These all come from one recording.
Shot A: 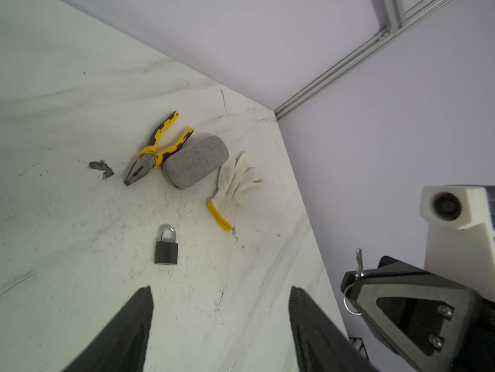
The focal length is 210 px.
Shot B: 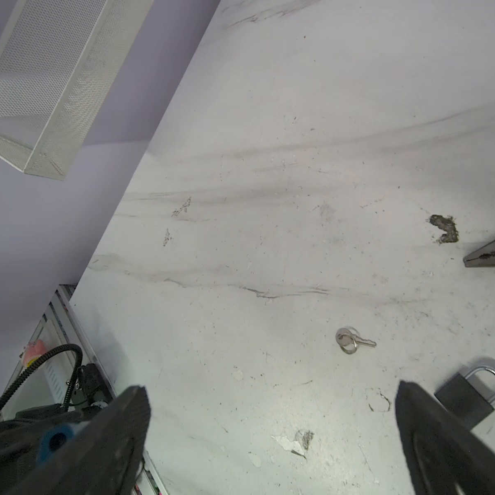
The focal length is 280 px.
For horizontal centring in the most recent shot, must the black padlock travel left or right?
left
